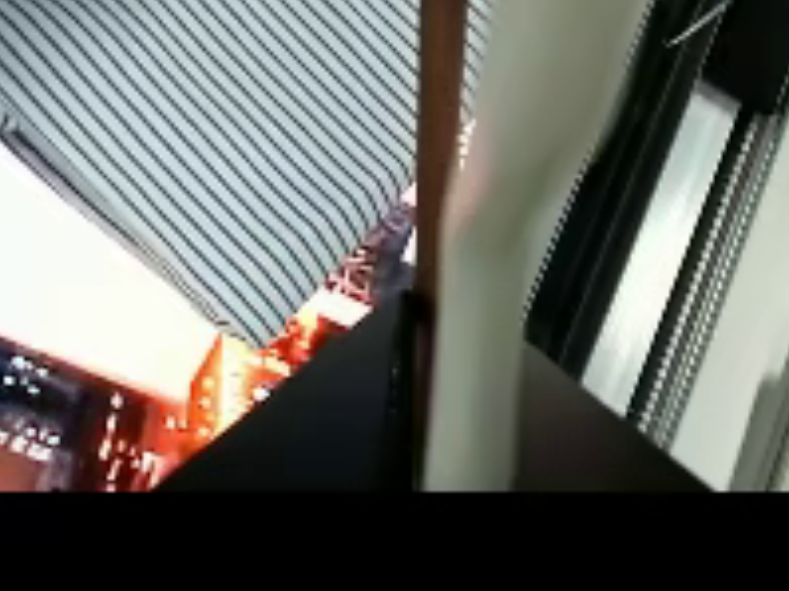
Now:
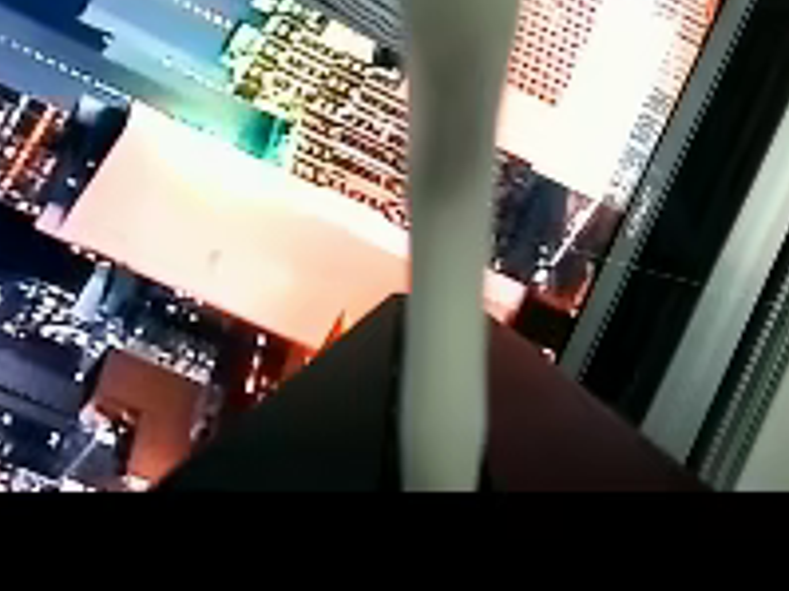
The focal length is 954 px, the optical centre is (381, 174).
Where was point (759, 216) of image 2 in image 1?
[616, 340]
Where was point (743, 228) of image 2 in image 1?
[601, 353]
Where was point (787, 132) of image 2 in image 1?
[641, 255]
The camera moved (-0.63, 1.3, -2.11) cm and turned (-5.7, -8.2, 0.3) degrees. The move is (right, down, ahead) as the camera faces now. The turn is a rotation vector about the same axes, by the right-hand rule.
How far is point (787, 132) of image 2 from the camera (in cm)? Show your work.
Match in image 1: (641, 255)
Lens distortion: small
Without the rotation = (641, 255) rotated by (5.7, 8.2, -0.3) degrees = (794, 160)
Disparity in y = 160 - 132 = 28 px
Pixels from centre = 160 - 174 = -14 px
Depth = (focal length * move down - pixels from centre * move ahead) / disparity = (954 * 1.3 - (-14) * (-2.11)) / 28 = (1240.2 - 29.54) / 28 = 1210.66 / 28 = 43.2 cm
